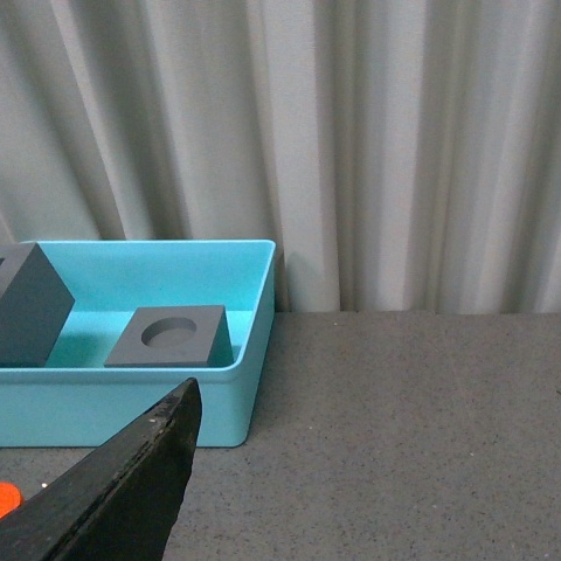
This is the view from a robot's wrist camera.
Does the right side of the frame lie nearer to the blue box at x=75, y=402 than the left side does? no
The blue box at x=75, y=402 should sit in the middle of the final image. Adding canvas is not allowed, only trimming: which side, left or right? right
